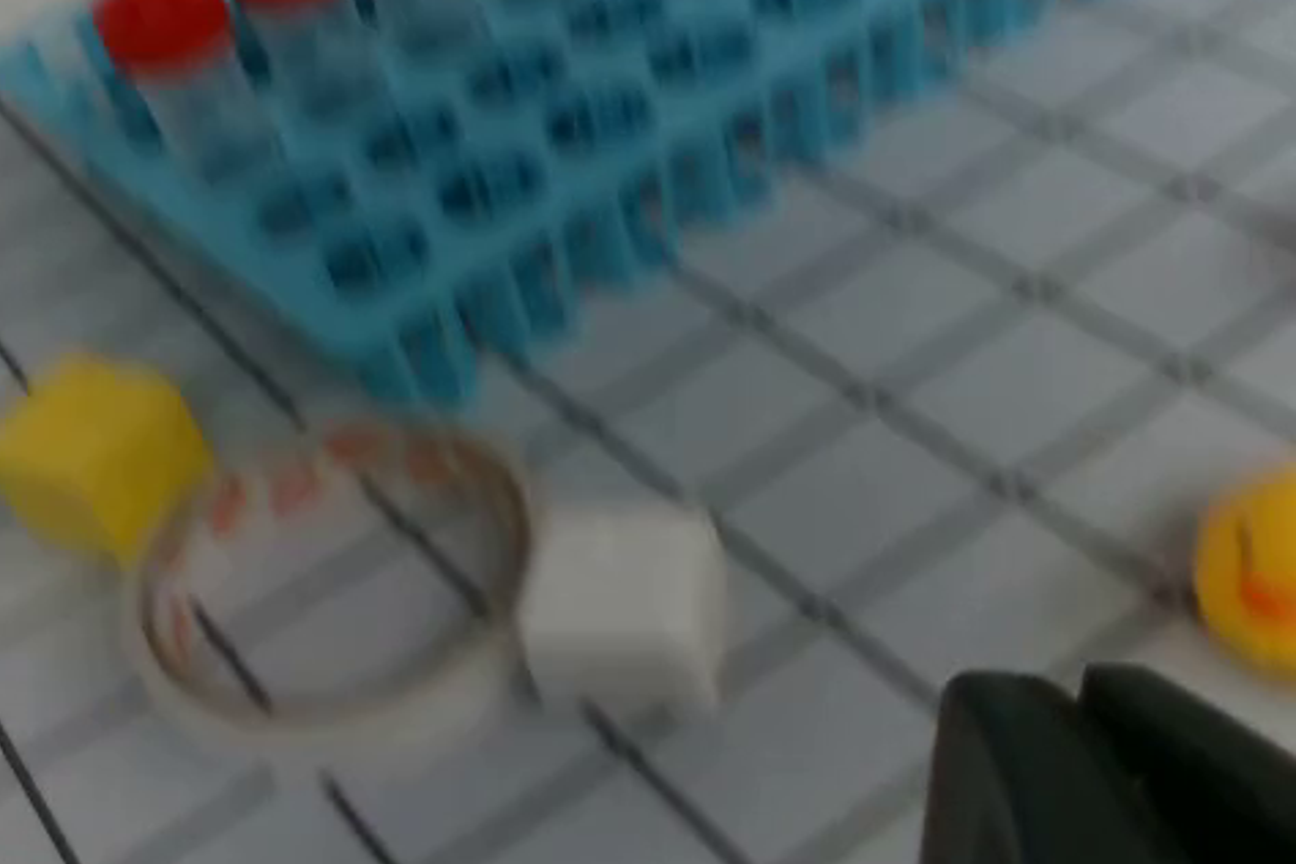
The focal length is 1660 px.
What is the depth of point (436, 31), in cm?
44.5
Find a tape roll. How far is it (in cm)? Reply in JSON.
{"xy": [441, 701], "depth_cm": 32.7}
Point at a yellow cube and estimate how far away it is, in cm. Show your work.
Pixel: (97, 455)
Endpoints: (32, 389), (162, 519)
Apparent span = sqrt((162 - 32)**2 + (519 - 389)**2) = 184 px
True span ~ 4.4 cm
Depth = focal length * true span / apparent span = 1660 * 4.4 / 184 = 39.7 cm
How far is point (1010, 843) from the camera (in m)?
0.093
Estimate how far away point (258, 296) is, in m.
0.389
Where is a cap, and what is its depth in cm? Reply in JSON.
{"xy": [162, 17], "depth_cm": 38.4}
